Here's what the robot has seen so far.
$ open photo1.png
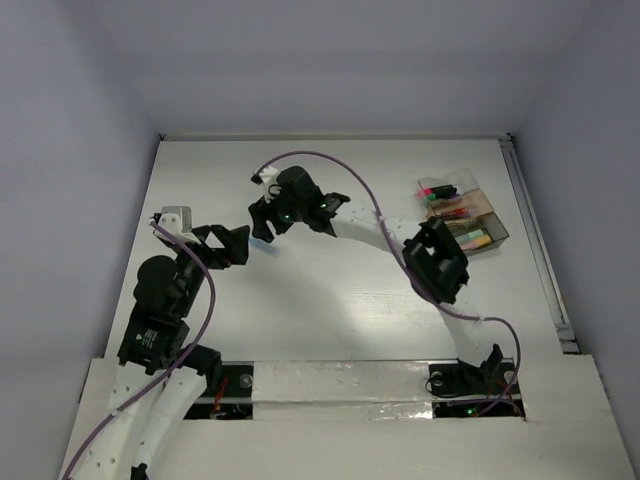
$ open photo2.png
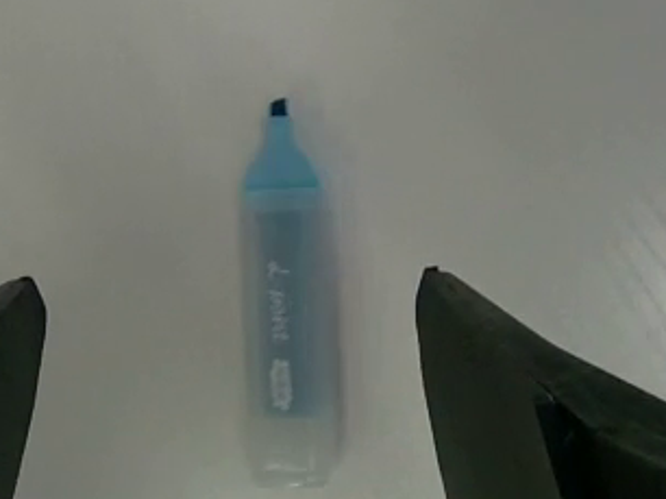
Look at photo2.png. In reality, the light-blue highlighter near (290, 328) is 2.7 cm wide.
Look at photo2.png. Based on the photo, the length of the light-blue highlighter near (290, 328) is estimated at 10.5 cm.
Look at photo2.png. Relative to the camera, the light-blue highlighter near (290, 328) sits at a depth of 22.9 cm.
